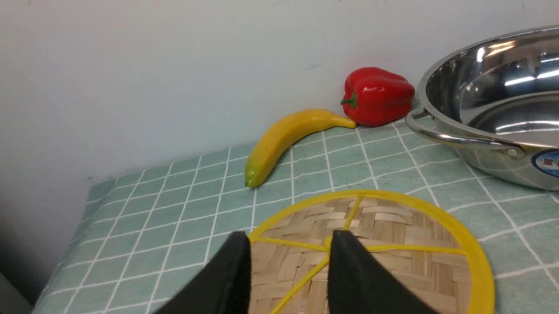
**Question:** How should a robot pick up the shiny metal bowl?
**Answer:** Grip it firmly by the rim and keep it level, since its smooth sides can slip.

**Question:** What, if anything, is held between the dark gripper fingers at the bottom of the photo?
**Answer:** Nothing is held between the fingers, which are apart.

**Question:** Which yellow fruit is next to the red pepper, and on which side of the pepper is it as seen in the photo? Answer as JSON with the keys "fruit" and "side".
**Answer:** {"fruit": "banana", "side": "left"}

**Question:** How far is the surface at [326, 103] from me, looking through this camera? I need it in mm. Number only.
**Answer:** 566

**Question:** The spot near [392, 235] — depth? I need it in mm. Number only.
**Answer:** 318

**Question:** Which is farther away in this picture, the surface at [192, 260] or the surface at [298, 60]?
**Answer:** surface at [298, 60]

